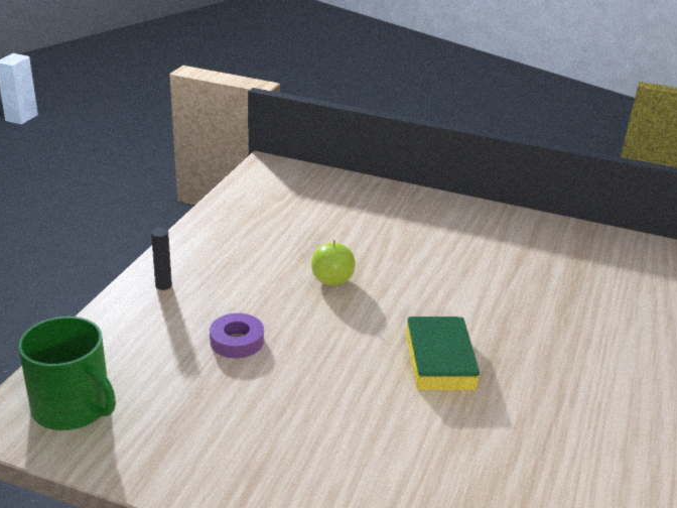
the mug @ x=69, y=383 or the cylinder @ x=161, y=258 in front:
the mug
the point at x=135, y=242 or the sponge @ x=441, y=354 in front:
the sponge @ x=441, y=354
range to the point at x=512, y=332:
115.0 centimeters
the point at x=442, y=331 vs the point at x=73, y=405 nearer:
the point at x=73, y=405
the cylinder @ x=161, y=258 ↔ the sponge @ x=441, y=354 distance:
39.0 centimeters
distance from camera to the point at x=218, y=345:
107.8 centimeters
true distance the mug @ x=69, y=383 to the point at x=476, y=372:
45.6 centimeters
